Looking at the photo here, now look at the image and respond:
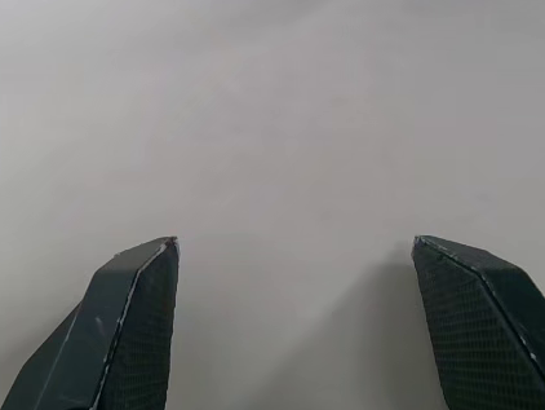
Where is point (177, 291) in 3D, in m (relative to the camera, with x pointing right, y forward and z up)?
(-0.020, 0.108, -0.019)

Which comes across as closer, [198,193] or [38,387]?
[38,387]

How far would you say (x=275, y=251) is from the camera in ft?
0.372

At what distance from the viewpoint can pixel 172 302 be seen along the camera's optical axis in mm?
98

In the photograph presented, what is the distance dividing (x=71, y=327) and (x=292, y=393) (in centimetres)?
4.6

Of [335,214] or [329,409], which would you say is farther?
[335,214]

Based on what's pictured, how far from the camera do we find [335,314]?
0.104 meters

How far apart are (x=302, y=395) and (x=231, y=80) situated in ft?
0.296

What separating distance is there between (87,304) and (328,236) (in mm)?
60

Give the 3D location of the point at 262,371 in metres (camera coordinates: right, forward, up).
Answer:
(-0.002, 0.098, -0.032)

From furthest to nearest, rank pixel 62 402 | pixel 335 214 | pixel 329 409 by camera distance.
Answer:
pixel 335 214, pixel 329 409, pixel 62 402

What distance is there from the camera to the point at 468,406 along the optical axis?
0.080m

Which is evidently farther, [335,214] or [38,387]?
[335,214]

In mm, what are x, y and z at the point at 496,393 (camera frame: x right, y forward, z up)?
(31, 70, -26)

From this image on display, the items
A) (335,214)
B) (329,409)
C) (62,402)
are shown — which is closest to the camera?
(62,402)

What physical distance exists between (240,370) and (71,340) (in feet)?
0.138

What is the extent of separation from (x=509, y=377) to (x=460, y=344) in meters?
0.016

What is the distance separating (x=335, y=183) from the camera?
4.81 inches

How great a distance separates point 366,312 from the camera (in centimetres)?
10.4

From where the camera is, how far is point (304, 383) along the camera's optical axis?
9.6 cm

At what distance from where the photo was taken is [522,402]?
64mm

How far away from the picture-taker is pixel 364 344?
0.327 ft

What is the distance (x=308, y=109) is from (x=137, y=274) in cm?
7.7
